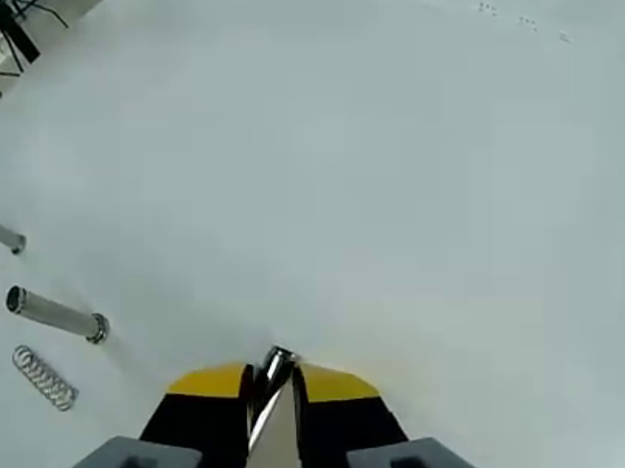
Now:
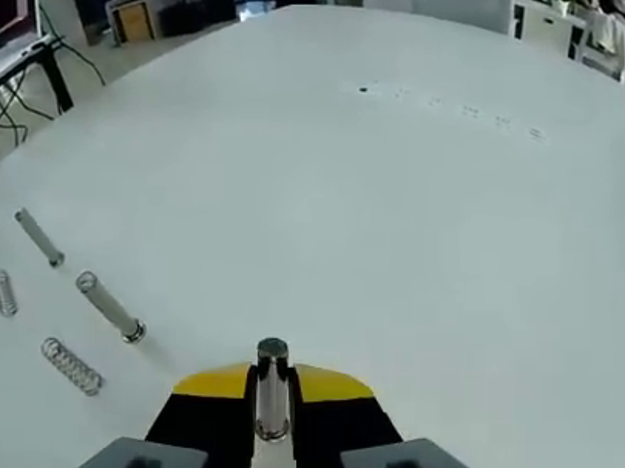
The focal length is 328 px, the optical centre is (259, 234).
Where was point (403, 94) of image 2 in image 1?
out of view
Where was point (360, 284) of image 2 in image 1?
[371, 246]
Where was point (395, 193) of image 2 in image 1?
[410, 110]
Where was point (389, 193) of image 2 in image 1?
[402, 110]
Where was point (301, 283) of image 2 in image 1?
[292, 248]
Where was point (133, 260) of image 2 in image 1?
[91, 234]
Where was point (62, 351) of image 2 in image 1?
[33, 360]
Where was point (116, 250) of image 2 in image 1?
[74, 224]
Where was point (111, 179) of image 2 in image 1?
[69, 134]
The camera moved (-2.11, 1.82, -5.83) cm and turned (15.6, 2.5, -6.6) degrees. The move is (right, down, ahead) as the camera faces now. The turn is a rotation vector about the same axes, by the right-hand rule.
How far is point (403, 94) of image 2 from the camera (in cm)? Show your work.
Match in image 1: out of view, so can't triangulate
Depth by eye ≈ 39.8 cm
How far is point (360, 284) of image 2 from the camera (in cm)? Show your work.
Match in image 1: (371, 246)
Lens distortion: small
With the camera's turn undone = (371, 246) rotated by (-15.6, -2.5, 6.6) degrees = (353, 350)
Disparity in y = 350 - 284 = 66 px
Pixels from centre = 350 - 234 = 116 px
Depth = (focal length · move down - pixels from centre · move ahead) / disparity = (328 · 1.82 - 116 · (-5.83)) / 66 = (596.96 - (-676.28)) / 66 = 1273.24 / 66 = 19.3 cm
